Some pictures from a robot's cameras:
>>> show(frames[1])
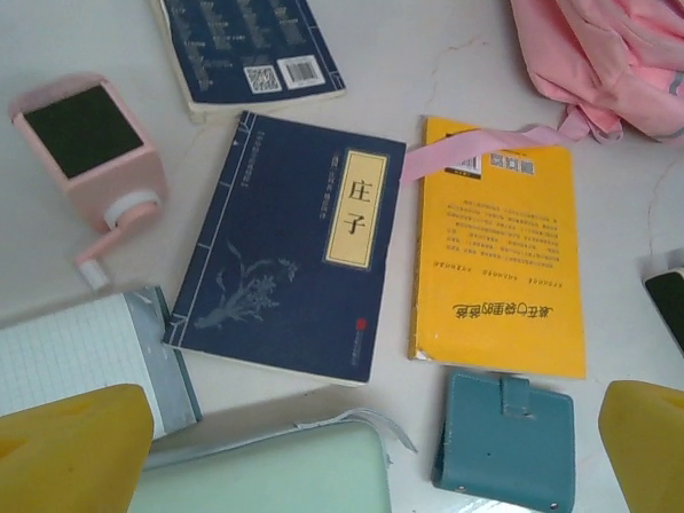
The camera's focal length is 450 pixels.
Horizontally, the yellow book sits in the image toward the right.
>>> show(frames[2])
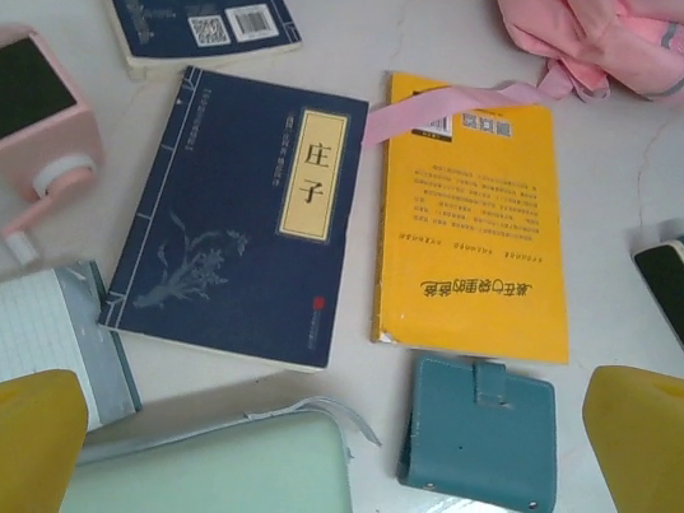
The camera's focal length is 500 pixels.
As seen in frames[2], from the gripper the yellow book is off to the right.
